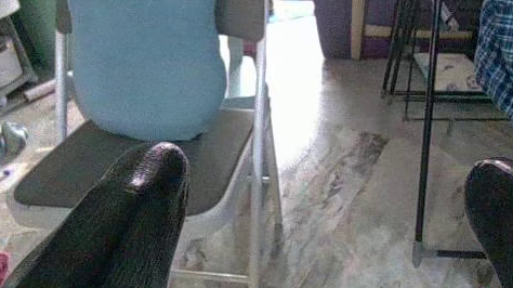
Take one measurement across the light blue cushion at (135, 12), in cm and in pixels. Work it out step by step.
Physical size ≈ 25.3 cm
Endpoints: (72, 16), (213, 9)
Apparent size = √((213 - 72)² + (16 - 9)²) = 141 px
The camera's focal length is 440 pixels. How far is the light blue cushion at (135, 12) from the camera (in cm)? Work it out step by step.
Depth = focal length × physical size / apparent size = 440 × 25.3 / 141 = 79.0 cm
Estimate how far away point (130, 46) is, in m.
0.769
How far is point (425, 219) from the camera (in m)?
1.187
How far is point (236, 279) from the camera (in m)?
0.841
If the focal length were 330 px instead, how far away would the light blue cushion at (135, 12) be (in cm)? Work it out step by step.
Depth = focal length × physical size / apparent size = 330 × 25.3 / 141 = 59.2 cm
